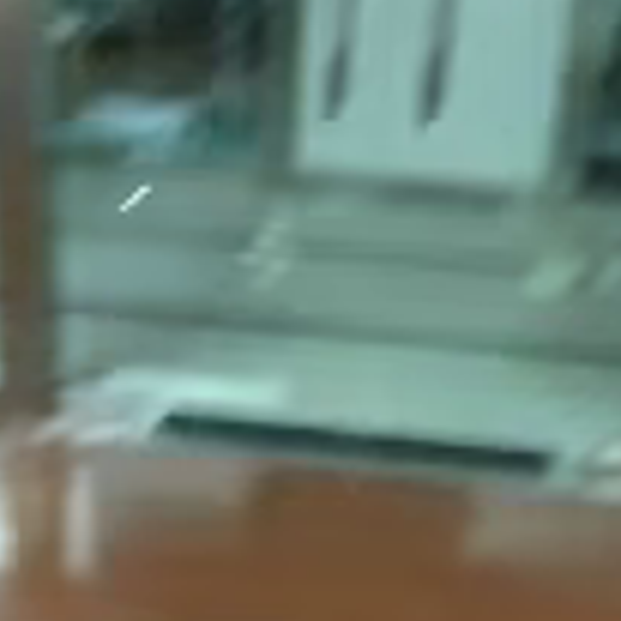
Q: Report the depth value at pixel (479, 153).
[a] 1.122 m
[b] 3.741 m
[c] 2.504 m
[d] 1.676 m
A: a
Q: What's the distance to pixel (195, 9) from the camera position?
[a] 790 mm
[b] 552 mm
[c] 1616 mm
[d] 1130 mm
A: d
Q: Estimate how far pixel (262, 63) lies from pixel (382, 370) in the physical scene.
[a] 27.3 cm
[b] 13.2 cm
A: a
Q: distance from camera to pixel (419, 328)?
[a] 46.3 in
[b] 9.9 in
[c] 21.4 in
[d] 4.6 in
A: a
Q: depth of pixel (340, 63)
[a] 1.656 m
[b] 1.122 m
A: b
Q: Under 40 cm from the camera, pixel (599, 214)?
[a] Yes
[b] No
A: b
